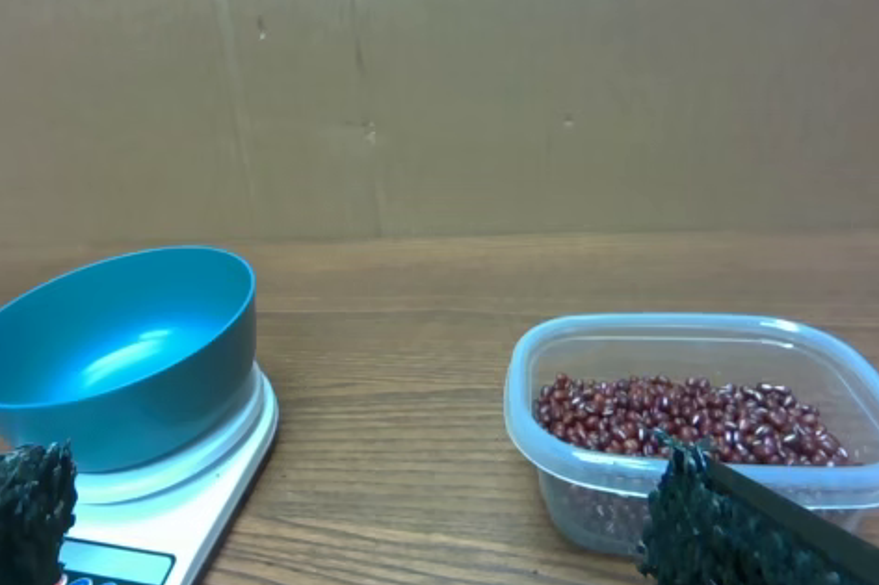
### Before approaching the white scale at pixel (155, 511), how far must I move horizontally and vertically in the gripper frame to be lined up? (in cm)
Left: 11.3 centimeters, down: 18.0 centimeters.

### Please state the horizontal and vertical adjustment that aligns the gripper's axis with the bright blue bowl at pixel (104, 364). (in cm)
Left: 18.1 centimeters, down: 16.4 centimeters.

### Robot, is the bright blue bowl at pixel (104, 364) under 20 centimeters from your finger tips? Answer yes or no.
No.

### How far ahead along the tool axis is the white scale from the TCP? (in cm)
Approx. 15.7 centimeters.

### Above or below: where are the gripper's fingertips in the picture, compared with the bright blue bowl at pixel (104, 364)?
Below.

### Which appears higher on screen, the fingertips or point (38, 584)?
The fingertips.

